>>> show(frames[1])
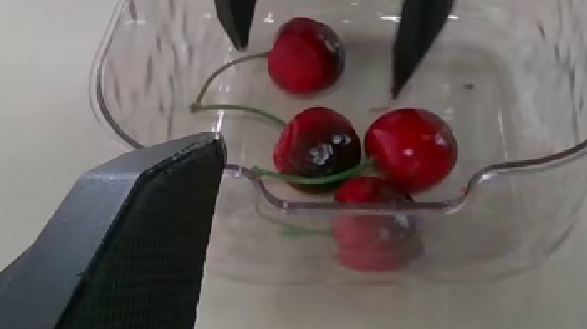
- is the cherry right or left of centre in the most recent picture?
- Right.
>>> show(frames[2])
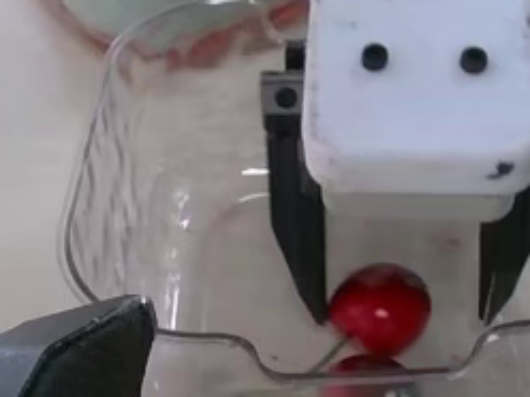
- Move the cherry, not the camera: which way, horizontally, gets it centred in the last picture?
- Left.
